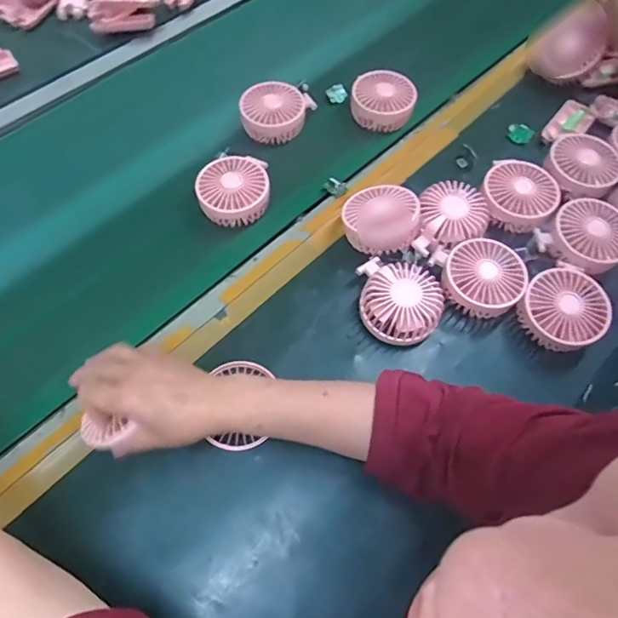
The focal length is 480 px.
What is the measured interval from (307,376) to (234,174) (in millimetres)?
266

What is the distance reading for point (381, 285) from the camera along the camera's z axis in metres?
0.512

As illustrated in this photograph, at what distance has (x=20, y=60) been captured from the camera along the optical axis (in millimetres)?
749

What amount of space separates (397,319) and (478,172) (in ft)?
0.925

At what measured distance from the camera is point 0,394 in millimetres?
646

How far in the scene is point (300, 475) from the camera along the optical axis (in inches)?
18.21

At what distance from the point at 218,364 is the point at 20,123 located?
50.3cm

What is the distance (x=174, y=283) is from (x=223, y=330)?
0.653 feet

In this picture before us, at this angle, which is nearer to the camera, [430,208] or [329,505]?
[329,505]

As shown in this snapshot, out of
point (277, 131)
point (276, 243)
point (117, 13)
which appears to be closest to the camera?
point (276, 243)

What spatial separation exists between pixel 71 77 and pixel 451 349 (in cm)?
68.5

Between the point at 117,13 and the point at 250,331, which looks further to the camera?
the point at 117,13

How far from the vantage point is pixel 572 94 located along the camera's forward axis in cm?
69.3

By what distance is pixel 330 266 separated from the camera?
574 mm

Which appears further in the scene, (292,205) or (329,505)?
(292,205)

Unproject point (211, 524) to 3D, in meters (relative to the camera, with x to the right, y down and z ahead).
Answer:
(-0.093, 0.206, 0.456)

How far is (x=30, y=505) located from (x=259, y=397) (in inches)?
10.43

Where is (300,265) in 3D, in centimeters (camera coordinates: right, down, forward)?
(-1.1, -5.2, 56.4)

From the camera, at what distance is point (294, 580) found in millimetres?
430

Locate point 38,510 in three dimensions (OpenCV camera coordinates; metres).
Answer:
(-0.267, 0.199, 0.472)

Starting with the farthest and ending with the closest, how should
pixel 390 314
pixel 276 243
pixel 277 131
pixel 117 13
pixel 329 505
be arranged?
pixel 117 13 → pixel 277 131 → pixel 276 243 → pixel 390 314 → pixel 329 505

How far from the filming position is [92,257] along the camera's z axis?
2.198 ft

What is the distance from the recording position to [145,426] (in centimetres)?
41.4
